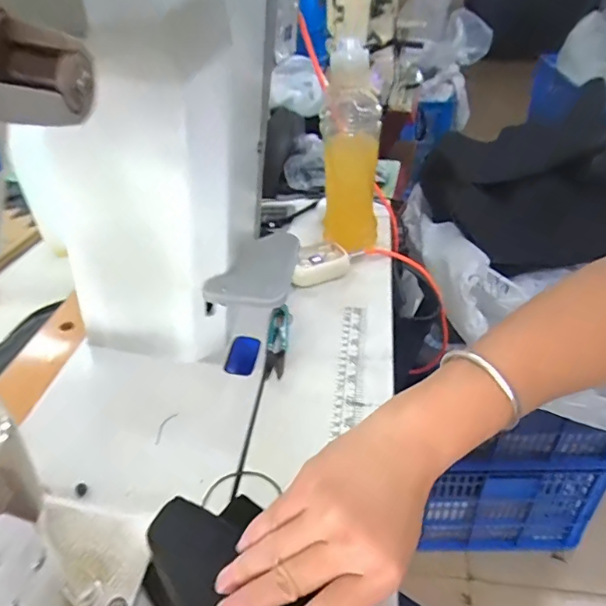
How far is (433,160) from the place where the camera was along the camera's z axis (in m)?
0.88

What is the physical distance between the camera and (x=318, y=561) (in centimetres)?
24.6

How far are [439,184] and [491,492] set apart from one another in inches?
24.39

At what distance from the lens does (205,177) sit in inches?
14.29

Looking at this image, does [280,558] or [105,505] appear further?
[105,505]

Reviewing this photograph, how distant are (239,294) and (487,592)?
969mm

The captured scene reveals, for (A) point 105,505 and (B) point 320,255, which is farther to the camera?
(B) point 320,255

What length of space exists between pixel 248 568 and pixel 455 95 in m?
2.32

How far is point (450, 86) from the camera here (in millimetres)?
2247

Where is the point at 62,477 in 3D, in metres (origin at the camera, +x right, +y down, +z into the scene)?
(-0.175, 0.127, 0.358)

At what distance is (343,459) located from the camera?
10.49 inches

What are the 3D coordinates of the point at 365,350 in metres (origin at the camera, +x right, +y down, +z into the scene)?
(0.061, 0.047, 0.483)

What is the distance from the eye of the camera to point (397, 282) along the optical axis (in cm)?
59.0

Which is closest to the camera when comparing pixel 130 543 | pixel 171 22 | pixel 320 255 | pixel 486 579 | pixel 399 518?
pixel 399 518

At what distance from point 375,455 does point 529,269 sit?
61.0 cm

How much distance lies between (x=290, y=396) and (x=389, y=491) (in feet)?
0.64

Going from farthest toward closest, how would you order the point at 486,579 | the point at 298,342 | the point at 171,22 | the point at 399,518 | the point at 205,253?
the point at 486,579
the point at 298,342
the point at 205,253
the point at 171,22
the point at 399,518

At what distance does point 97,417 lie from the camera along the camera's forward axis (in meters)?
0.40

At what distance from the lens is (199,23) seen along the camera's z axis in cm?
29.3

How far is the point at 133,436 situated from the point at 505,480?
0.83 m

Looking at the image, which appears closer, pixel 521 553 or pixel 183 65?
pixel 183 65

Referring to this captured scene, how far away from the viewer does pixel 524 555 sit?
108.4 cm

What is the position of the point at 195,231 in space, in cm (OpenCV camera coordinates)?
(-8.5, -5.6, 38.8)
